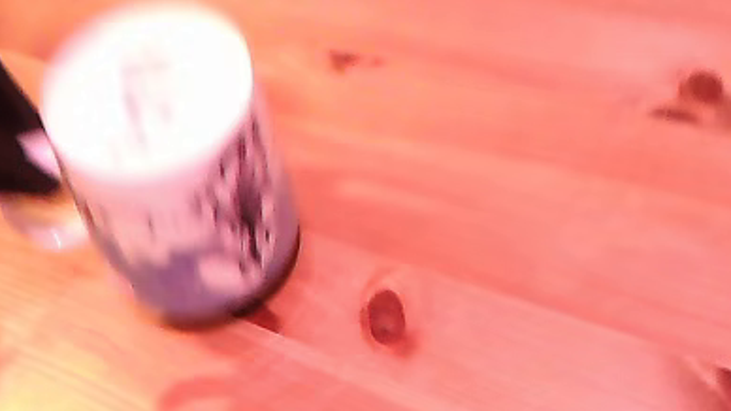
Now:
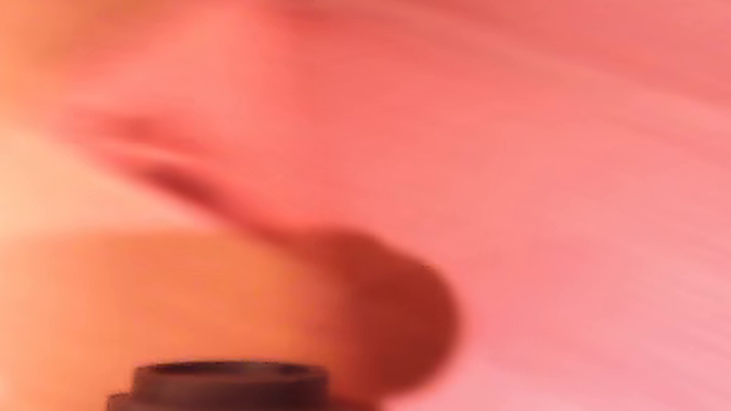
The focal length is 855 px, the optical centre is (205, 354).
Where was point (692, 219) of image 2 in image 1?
[409, 184]
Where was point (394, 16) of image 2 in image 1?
[300, 124]
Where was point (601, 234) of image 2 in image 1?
[376, 193]
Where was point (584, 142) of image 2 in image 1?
[371, 162]
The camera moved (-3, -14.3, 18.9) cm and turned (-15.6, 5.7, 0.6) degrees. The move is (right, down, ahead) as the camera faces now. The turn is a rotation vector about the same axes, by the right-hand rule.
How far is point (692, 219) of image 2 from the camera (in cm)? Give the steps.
Same point in image 1: (409, 184)
Lens distortion: small
Without the rotation = (409, 184) rotated by (15.6, -5.7, -0.6) degrees = (333, -75)
Shift in x = 333 − 692 = -359 px
Pixels from centre = 333 − 205 = 128 px
Depth = (focal length × move right − pixels from centre × move ahead) / shift = (855 × (-3) − 128 × 18.9) / (-359) = (-2565 − 2419.2) / (-359) = -4984.2 / (-359) = 13.9 cm
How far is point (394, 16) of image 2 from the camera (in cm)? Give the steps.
Same point in image 1: (300, 124)
Lens distortion: small
Without the rotation = (300, 124) rotated by (15.6, -5.7, -0.6) degrees = (216, -151)
Shift in x = 216 − 394 = -178 px
Pixels from centre = 216 − 205 = 11 px
Depth = (focal length × move right − pixels from centre × move ahead) / shift = (855 × (-3) − 11 × 18.9) / (-178) = (-2565 − 207.9) / (-178) = -2772.9 / (-178) = 15.6 cm
